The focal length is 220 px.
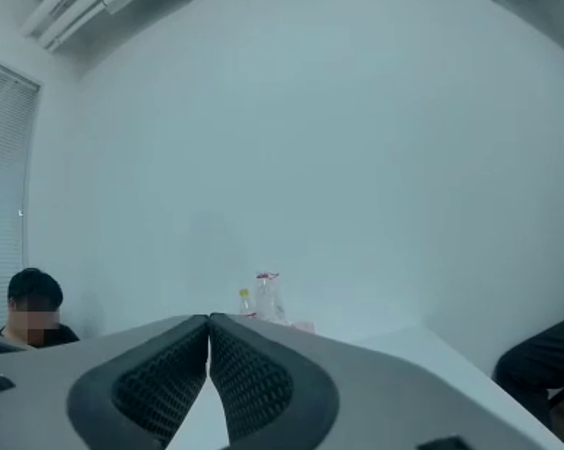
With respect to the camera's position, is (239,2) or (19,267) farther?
(239,2)

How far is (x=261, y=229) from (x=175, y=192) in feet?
1.270

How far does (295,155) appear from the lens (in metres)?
0.773

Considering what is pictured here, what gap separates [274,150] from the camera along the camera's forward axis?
0.780m

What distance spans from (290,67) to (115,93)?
3.278 ft

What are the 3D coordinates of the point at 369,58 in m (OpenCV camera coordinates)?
(0.390, -0.638, 0.761)

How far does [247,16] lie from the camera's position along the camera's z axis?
82.9cm

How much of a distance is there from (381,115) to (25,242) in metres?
1.672

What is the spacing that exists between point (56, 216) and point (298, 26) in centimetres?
159.3

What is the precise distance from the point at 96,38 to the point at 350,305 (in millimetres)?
2410

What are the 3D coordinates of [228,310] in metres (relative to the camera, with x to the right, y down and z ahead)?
(-0.183, 0.317, 0.764)

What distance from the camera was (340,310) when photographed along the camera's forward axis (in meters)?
0.733

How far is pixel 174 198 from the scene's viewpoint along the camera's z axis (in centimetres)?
81.1

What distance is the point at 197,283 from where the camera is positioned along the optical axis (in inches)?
30.80

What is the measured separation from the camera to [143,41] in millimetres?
898

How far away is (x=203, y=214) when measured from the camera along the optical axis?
2.605ft

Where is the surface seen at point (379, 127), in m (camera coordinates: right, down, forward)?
(0.358, -0.331, 0.748)

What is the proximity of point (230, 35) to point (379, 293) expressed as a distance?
4.095ft

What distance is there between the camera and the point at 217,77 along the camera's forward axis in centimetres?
82.2
